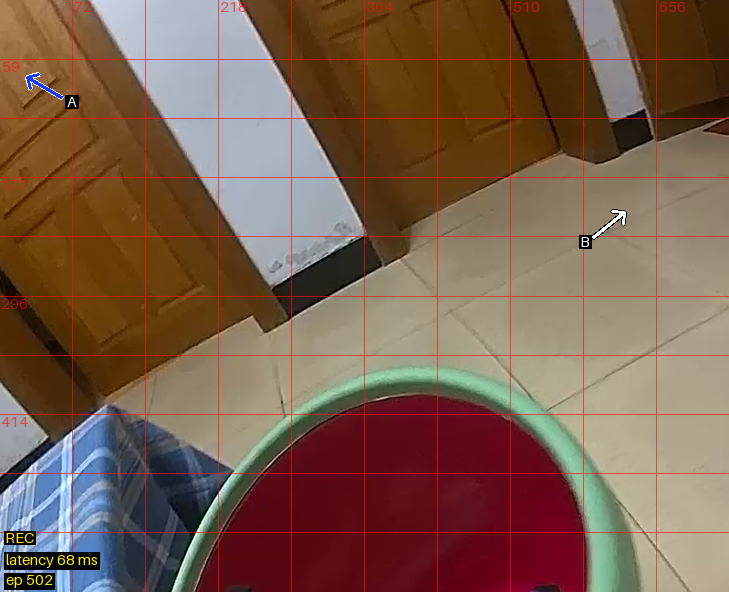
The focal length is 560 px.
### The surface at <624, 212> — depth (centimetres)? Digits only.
152

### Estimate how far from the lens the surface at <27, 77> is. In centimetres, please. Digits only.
160

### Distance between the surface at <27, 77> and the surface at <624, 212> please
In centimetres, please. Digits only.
196

